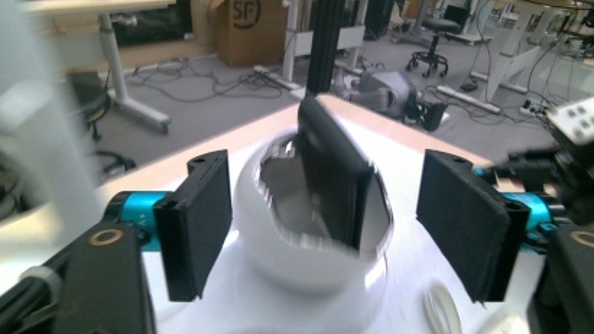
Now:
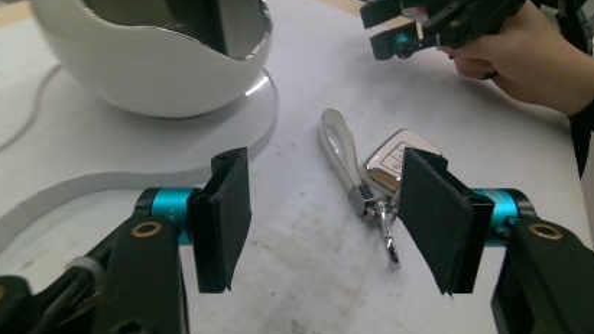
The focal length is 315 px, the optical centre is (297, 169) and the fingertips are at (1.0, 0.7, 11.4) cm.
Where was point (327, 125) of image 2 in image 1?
[433, 295]
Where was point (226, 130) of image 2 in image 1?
[346, 301]
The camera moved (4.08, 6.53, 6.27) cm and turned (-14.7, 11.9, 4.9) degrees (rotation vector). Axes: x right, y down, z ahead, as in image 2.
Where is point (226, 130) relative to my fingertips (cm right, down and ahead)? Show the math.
Match in image 1: (346, 301)
Lens distortion: small
Without the rotation = (346, 301) rotated by (14.7, -11.9, -4.9) degrees = (286, 211)
Shift in y = 211 - 130 = 81 px
Pixels from centre = 211 - 169 = 42 px
Depth = (focal length × move down - pixels from centre × move ahead) / shift = (315 × 6.53 - 42 × 6.27) / 81 = (2056.95 - 263.34) / 81 = 1793.61 / 81 = 22.1 cm
Right of the camera = (x - centre x) × depth / focal length = (226 - 297) × 22.1 / 315 = -5.0 cm
Down from the camera = (y - centre y) × depth / focal length = (130 - 169) × 22.1 / 315 = -2.7 cm
From the fingertips = (right, down, depth) - fingertips = (-5.0, -2.7, 22.1) - (1.0, 0.7, 11.4) = (-6.0, -3.4, 10.7) cm
Is that point where the fingertips would close? no
